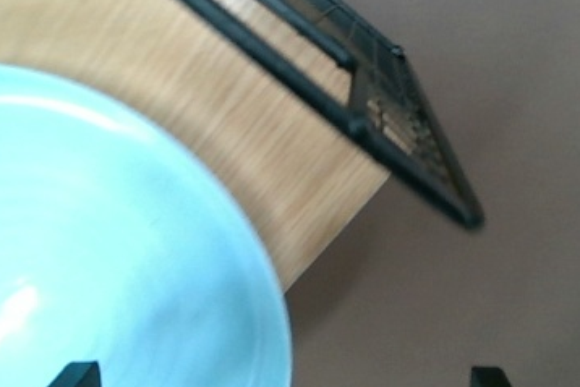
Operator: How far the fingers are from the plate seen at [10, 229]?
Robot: 3.9 inches
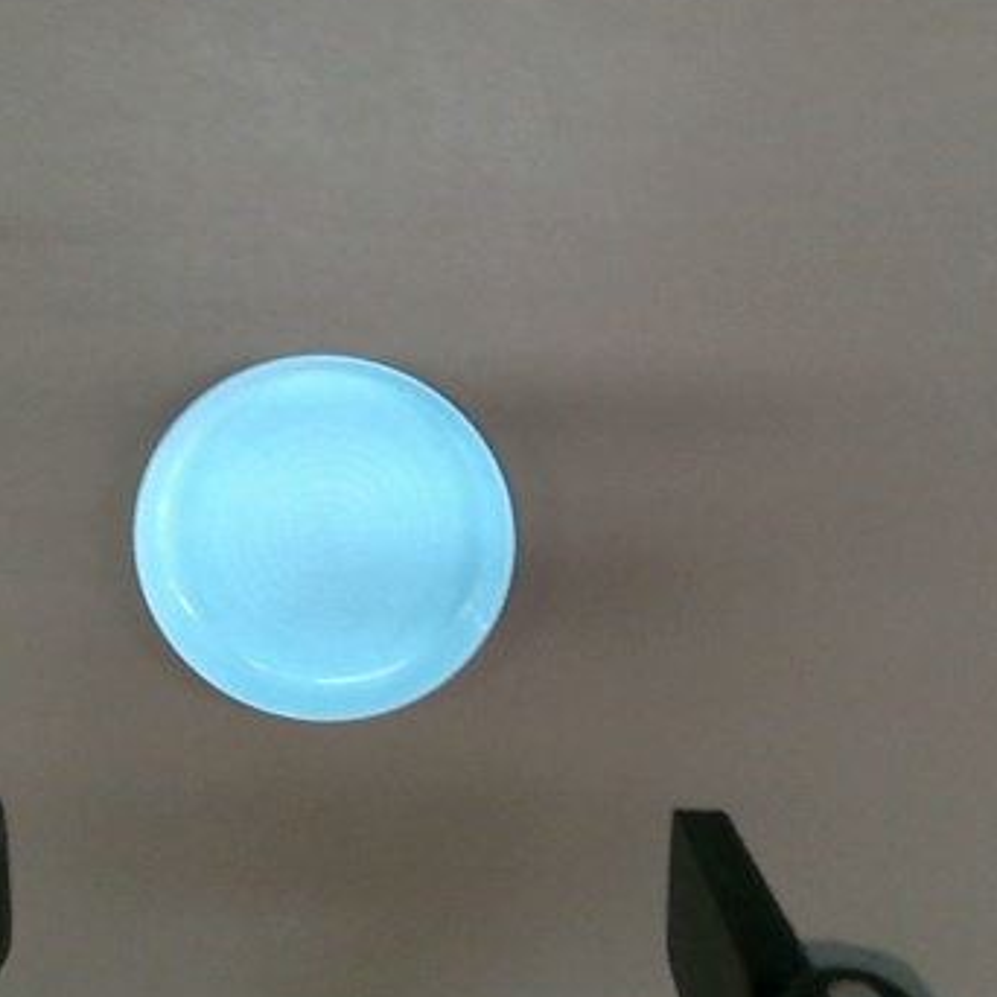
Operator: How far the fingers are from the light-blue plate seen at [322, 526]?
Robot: 16.0 inches
